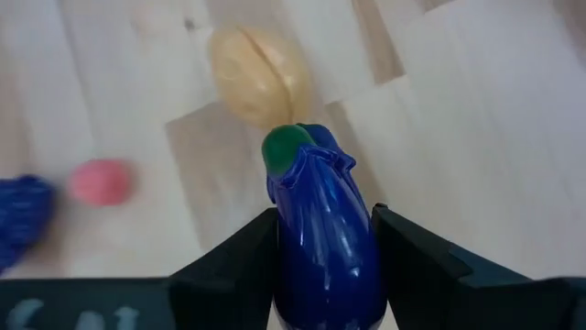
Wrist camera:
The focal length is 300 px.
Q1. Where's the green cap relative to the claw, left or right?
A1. left

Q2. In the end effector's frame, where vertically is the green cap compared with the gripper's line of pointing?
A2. 3.1 cm up

